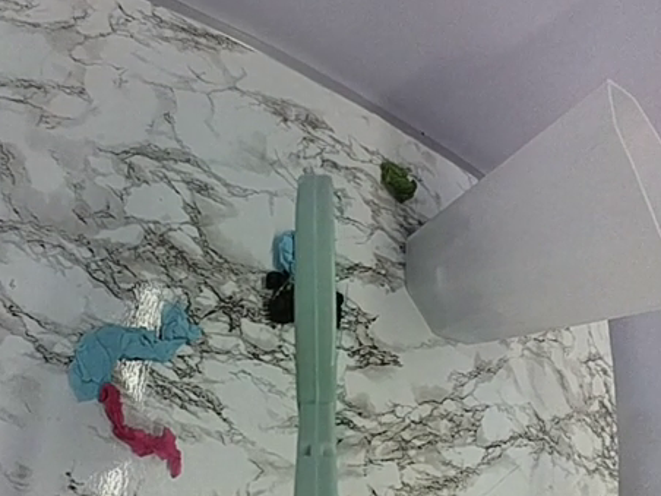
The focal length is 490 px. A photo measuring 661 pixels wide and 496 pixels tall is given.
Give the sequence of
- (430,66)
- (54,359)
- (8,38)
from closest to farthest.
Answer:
(54,359), (8,38), (430,66)

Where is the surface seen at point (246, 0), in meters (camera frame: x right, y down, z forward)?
(-0.096, -0.293, 0.530)

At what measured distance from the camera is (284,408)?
40.9 centimetres

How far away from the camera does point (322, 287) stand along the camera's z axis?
12.1cm

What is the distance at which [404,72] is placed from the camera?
0.61 m

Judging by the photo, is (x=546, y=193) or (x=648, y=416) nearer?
(x=546, y=193)

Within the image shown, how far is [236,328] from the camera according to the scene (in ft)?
1.35

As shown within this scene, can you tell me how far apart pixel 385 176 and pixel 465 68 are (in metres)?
0.18

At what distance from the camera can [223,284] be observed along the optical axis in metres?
0.42

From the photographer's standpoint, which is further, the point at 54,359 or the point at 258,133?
the point at 258,133

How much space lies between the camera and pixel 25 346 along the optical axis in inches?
12.05

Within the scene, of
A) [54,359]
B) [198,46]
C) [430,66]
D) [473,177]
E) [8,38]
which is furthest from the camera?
[473,177]

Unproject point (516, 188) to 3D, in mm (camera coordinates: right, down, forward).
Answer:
(170, -56, 428)

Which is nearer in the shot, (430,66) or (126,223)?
(126,223)

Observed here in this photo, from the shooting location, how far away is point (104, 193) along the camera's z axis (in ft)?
1.26

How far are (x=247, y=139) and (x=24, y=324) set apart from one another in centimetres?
28.4

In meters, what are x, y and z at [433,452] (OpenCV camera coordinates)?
(0.111, 0.216, 0.487)

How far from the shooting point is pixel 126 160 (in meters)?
0.41

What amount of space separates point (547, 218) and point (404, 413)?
24.1 cm

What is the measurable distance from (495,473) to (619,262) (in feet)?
1.04

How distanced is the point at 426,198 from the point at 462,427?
0.29 meters

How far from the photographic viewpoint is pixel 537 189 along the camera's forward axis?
0.41m

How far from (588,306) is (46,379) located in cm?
45.2
